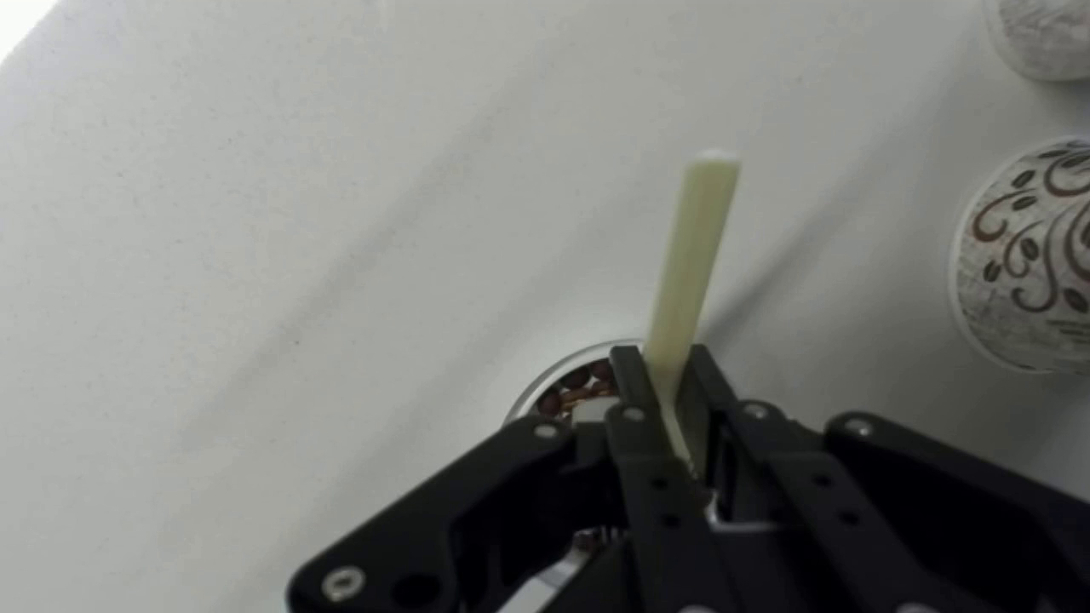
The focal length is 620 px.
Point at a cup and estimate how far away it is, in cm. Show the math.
Pixel: (1019, 254)
Endpoints: (1019, 156), (1019, 369)
Size in the image = 369 - 156 = 213 px
Real size ≈ 7.9 cm
Distance from the camera = focal length × real size / size in the image = 620 × 7.9 / 213 = 23.0 cm
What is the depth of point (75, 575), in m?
0.207
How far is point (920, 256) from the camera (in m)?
0.229
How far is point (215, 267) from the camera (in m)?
0.194
